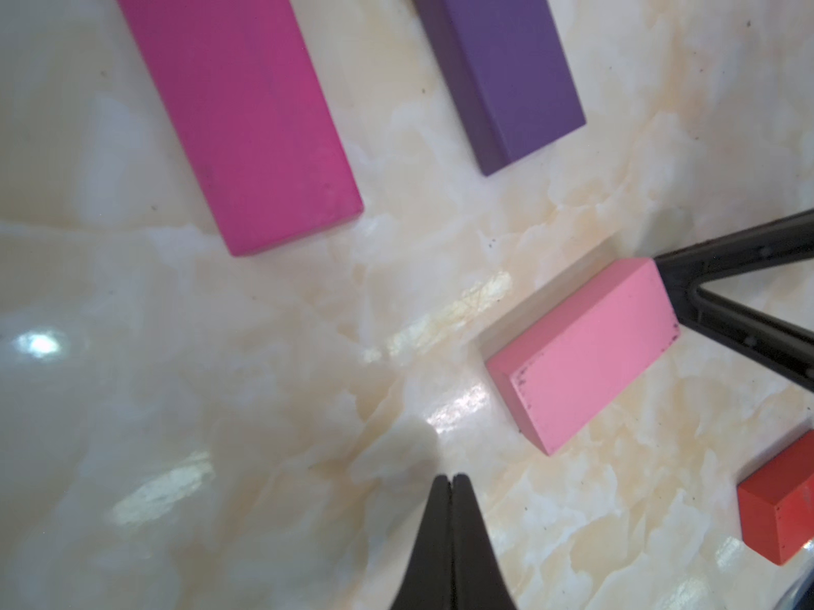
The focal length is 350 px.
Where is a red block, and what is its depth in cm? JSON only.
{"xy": [797, 496], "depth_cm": 14.7}
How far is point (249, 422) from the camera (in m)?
0.085
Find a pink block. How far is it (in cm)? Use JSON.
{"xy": [584, 355], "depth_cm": 9.7}
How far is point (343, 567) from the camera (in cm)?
9.6
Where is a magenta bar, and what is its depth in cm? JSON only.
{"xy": [241, 116], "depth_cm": 6.7}
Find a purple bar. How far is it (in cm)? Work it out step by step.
Position in the image: (503, 80)
Edge pixels: (448, 88), (560, 43)
Span in the image = sqrt((560 - 448)**2 + (88 - 43)**2) = 121 px
Physical span ~ 3.1 cm
Depth = focal length * physical span / span in the image = 350 * 3.1 / 121 = 9.0 cm
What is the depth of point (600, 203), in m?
0.117
